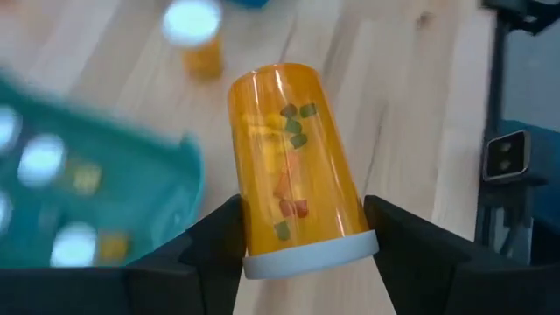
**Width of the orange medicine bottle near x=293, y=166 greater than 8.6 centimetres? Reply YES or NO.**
NO

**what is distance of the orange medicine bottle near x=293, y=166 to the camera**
8.7 centimetres

